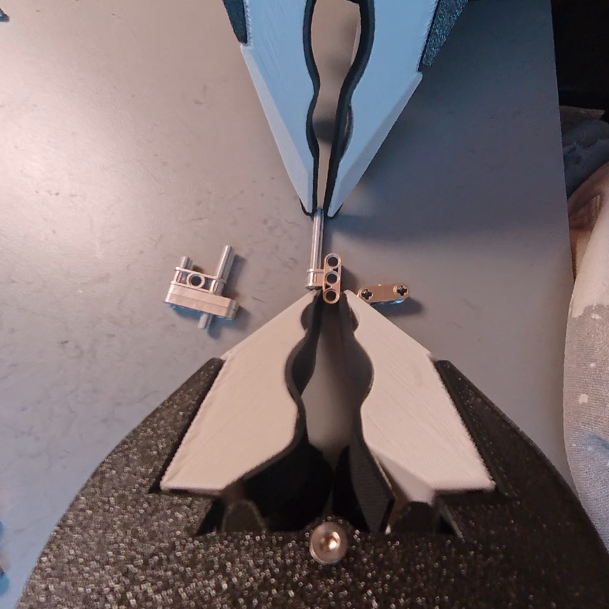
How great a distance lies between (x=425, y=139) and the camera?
17.7cm

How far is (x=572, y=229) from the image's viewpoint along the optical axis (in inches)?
7.02

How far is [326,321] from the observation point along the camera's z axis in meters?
0.153

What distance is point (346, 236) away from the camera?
0.164 meters

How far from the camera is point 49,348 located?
0.152 meters

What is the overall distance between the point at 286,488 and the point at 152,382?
3.89 inches

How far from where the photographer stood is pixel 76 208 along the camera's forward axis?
0.169 metres

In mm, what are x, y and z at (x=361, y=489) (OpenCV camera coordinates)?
(23, 74, 127)

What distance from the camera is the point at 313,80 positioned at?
0.123m

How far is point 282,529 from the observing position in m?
0.130

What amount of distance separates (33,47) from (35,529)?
0.738ft

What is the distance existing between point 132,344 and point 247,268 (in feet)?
0.195

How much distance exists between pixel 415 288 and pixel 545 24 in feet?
0.599

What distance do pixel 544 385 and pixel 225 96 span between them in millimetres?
211

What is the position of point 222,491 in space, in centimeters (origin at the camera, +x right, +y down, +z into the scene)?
(-1.5, 3.5, 6.2)

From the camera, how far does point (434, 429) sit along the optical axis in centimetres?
7.1

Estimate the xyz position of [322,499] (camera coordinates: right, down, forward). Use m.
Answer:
(0.008, 0.081, 0.132)

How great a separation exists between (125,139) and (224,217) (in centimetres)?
6.3
